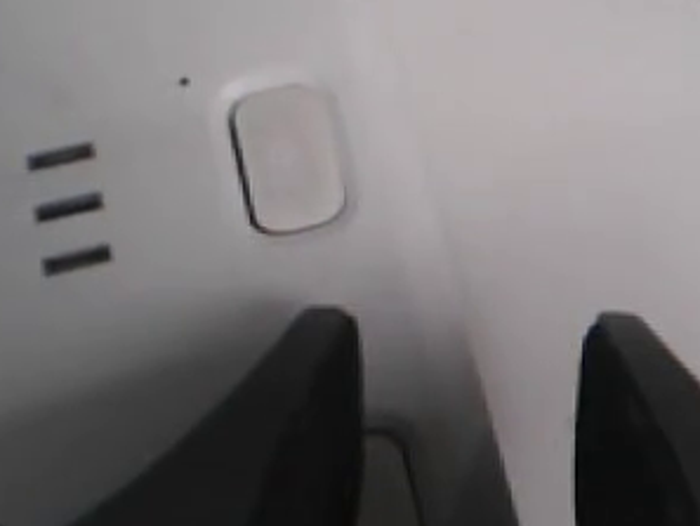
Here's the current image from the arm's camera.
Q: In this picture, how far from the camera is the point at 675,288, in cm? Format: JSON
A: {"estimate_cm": 15.7}
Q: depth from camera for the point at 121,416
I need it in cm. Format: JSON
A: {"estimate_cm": 13.0}
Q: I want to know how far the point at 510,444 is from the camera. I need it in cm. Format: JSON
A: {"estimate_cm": 15.5}
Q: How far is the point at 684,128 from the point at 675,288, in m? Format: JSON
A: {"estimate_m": 0.023}
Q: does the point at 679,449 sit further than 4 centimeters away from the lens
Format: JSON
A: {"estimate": true}
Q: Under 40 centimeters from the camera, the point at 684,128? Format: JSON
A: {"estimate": true}
